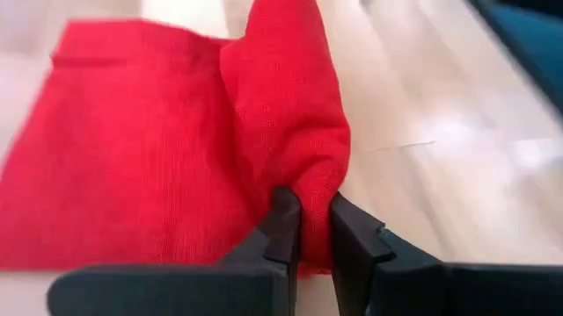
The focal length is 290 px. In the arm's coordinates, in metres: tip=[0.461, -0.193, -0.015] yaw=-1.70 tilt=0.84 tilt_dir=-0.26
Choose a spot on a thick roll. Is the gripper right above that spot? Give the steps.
Thick roll: pixel (295, 124)
Spot straight below the gripper: (310, 211)
Error right in the image ≈ -0.009 m
Error up in the image ≈ 0.023 m
Image right, in the arm's axes = (cos(yaw), sin(yaw)) = (cos(-1.70), sin(-1.70)) = (-0.129, -0.992)
Image up, in the arm's axes = (-sin(yaw), cos(yaw)) = (0.992, -0.129)
Move = error right * image right + error up * image up = -0.009 * (-0.129, -0.992) + 0.023 * (0.992, -0.129) = (0.024, 0.006) m
New position = tip + move = (0.461, -0.193) + (0.024, 0.006) = (0.485, -0.187) m
Distance to move = sqrt(0.024^2 + 0.006^2) = 0.025 m
Lined up (within 0.02 m)? 0.025 >= 0.02, so no
